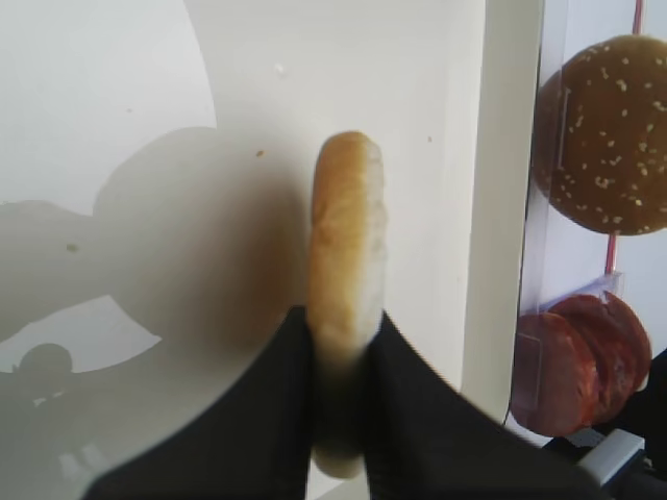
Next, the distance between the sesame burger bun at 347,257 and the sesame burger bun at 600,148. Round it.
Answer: Around 7 inches.
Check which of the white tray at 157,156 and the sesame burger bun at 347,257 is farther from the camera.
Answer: The white tray.
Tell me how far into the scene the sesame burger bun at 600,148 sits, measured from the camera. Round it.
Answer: Around 9 inches.
